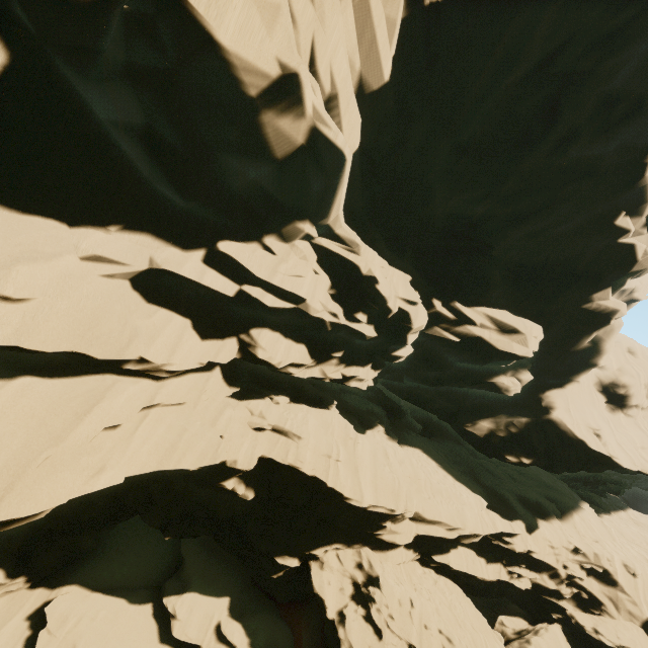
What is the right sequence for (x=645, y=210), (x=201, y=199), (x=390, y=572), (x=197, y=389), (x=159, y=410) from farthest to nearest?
(x=645, y=210), (x=390, y=572), (x=197, y=389), (x=159, y=410), (x=201, y=199)

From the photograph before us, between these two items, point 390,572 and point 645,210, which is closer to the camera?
point 390,572

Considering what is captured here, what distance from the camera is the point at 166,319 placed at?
10156mm

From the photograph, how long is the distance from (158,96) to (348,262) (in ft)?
28.2

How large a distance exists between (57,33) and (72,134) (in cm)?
180

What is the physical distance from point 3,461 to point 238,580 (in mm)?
15381

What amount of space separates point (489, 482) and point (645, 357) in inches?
689

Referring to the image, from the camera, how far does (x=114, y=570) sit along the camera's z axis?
15703mm

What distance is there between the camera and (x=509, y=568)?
747 inches

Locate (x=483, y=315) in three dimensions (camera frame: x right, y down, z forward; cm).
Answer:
(907, -49, 1844)

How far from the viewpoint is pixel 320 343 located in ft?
48.5

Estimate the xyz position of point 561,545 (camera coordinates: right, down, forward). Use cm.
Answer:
(1447, 1349, 1975)

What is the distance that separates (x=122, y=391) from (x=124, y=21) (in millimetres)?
8000

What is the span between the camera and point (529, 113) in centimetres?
1568

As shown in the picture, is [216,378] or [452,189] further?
[452,189]

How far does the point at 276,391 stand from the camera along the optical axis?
16000 millimetres

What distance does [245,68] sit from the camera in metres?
6.33

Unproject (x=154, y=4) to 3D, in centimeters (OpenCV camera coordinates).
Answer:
(-286, -539, 547)

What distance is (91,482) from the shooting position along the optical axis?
7.32 meters

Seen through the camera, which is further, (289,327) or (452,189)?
(452,189)

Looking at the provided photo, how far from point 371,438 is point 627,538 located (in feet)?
79.8

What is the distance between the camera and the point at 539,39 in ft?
47.6

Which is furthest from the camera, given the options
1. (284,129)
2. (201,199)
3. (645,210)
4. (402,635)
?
(645,210)
